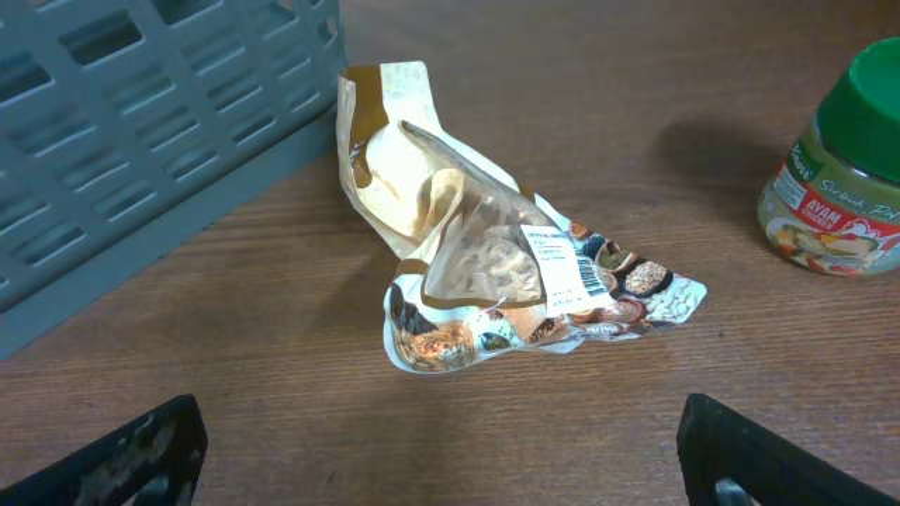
1. Tap the jar seen at (830, 201) on its right side, camera view. Does the jar seen at (830, 201) end up farther or closer, relative to the snack pouch seen at (513, 281)?
(A) closer (B) farther
A
2. If someone wants to set a spoon beside the jar seen at (830, 201) on the side opposite the gripper, which side, left or right, in the camera's view should they use?
(A) right (B) left
A
3. Printing this photo line by line beginning at the top, would the snack pouch seen at (513, 281) start printing later than the jar seen at (830, 201)?
(A) yes (B) no
A
